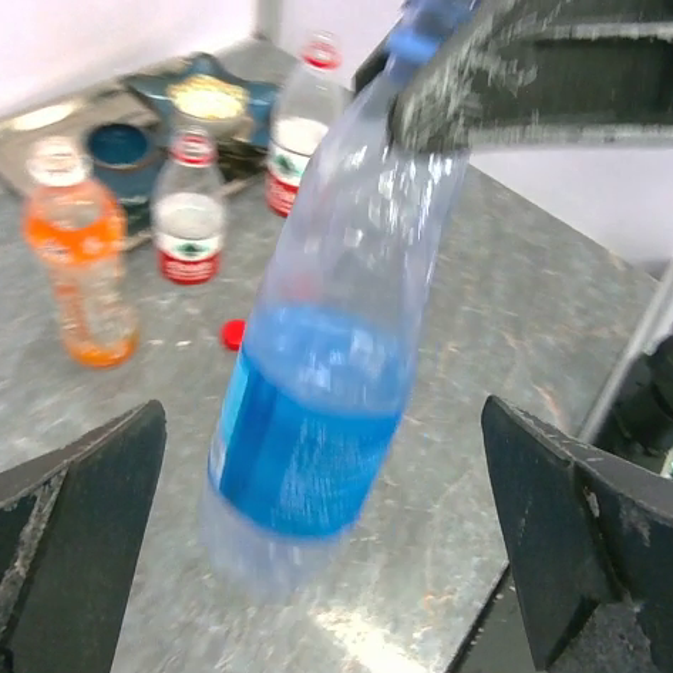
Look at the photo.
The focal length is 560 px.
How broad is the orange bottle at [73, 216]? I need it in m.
Just about 0.058 meters.
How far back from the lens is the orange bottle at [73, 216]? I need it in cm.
The orange bottle at [73, 216] sits about 36.2 centimeters away.
